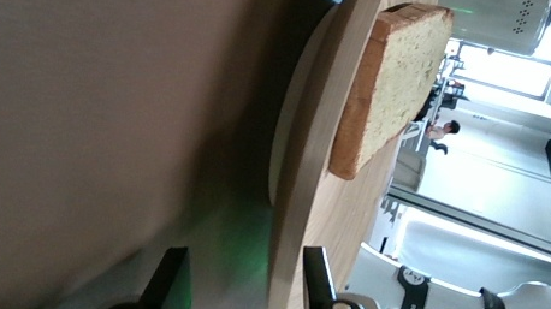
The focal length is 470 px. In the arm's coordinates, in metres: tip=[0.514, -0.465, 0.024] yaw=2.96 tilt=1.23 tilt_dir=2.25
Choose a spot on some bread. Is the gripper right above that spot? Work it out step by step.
Bread: at (403, 54)
Spot straight below the gripper: (245, 272)
Offset right in the picture ≈ 0.149 m
Offset up in the picture ≈ -0.002 m
Picture right, in the arm's axes = (cos(yaw), sin(yaw)) = (cos(2.96), sin(2.96)) = (-0.984, 0.181)
Picture up, in the arm's axes = (-sin(yaw), cos(yaw)) = (-0.181, -0.984)
Move = offset right × picture right + offset up × picture up = 0.149 × (-0.984, 0.181) + (-0.002) × (-0.181, -0.984) = (-0.146, 0.029) m
Target = tip + move = (0.514, -0.465) + (-0.146, 0.029) = (0.368, -0.436) m
Length of the move = √((-0.146)² + 0.029²) = 0.149 m
Lined up (within 0.02 m)? 0.149 ≥ 0.02, so no
